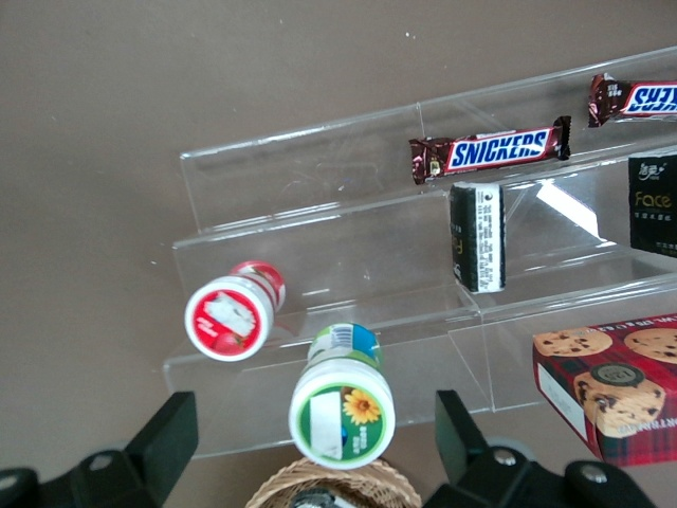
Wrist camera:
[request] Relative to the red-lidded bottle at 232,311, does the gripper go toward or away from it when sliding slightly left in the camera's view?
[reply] toward
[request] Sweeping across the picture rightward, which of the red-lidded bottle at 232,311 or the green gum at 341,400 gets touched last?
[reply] the green gum
